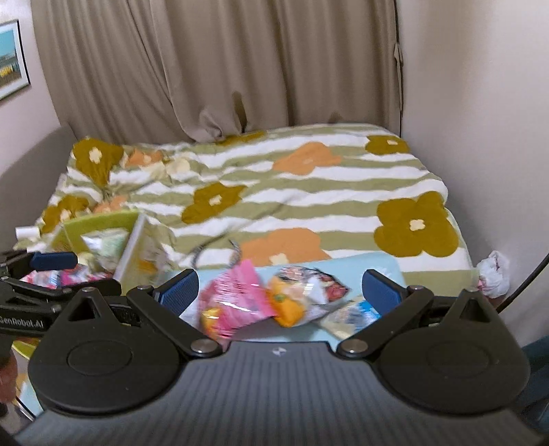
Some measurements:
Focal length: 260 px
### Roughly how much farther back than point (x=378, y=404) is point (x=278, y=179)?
895 millimeters

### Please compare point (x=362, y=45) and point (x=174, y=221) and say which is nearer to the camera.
point (x=174, y=221)

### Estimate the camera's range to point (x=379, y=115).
1326 millimeters

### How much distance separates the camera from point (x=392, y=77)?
1134 millimeters

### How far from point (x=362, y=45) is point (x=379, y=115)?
427 millimeters

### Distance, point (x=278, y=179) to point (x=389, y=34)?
990 millimeters

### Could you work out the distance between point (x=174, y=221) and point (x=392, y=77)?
1273 millimeters

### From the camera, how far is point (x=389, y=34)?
995 millimeters

